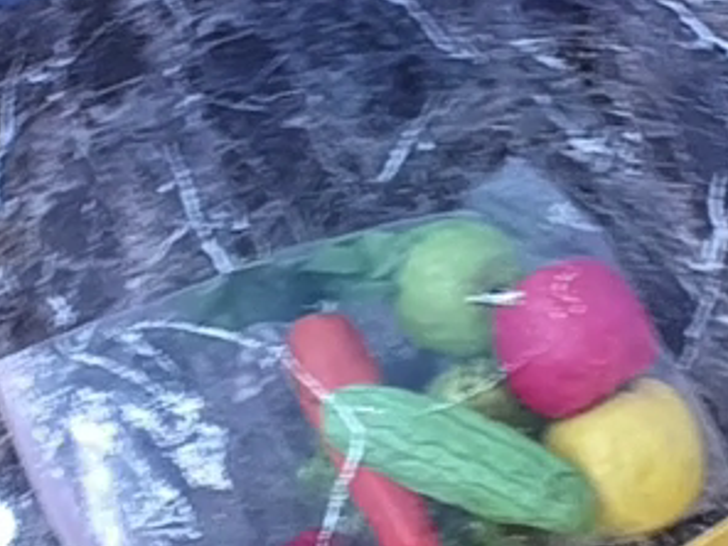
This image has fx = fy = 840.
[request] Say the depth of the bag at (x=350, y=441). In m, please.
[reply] 0.36 m
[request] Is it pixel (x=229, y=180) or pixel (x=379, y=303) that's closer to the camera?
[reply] pixel (x=379, y=303)
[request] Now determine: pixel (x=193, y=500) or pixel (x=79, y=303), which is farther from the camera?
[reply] pixel (x=79, y=303)
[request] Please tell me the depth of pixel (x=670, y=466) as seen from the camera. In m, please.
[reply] 0.36 m
